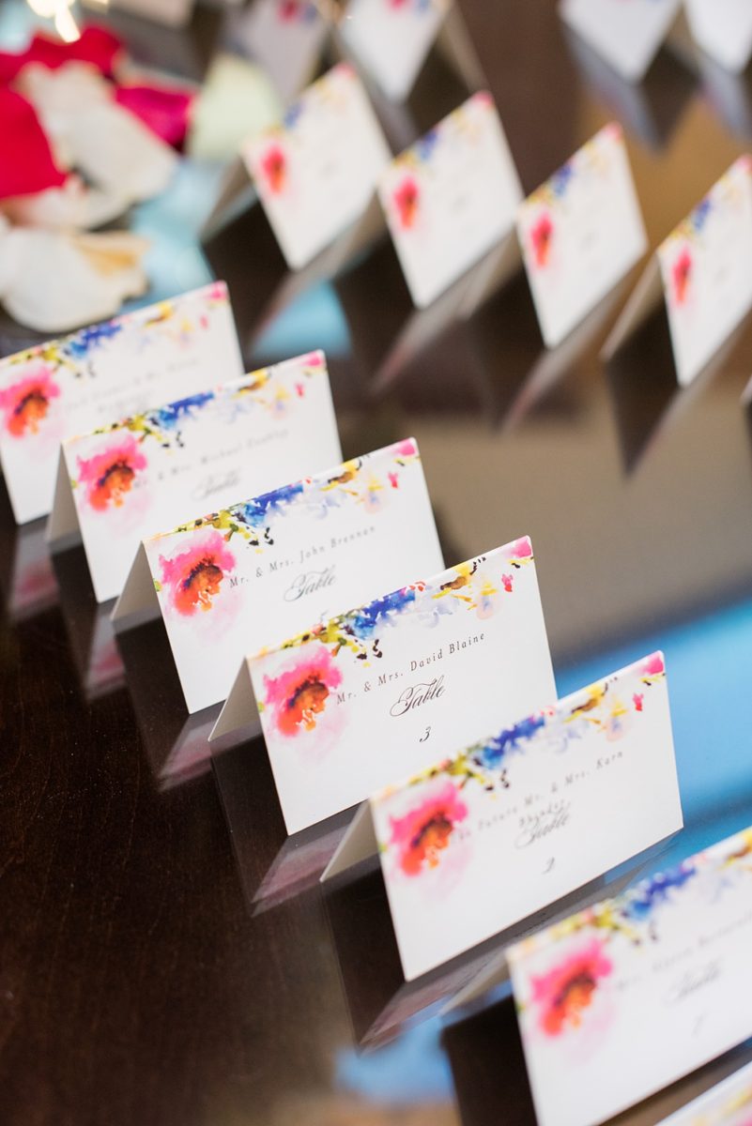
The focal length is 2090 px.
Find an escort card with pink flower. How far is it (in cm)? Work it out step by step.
Pixel: (520, 811)
Endpoints: (391, 902), (668, 713)
Apparent size = √((668 − 391)² + (902 − 713)²) = 335 px
Real size ≈ 8.7 cm
Distance = focal length × real size ÷ apparent size = 2090 × 8.7 ÷ 335 = 54.3 cm
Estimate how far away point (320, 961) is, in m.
0.55
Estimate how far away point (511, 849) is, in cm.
54.1
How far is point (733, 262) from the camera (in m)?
0.79
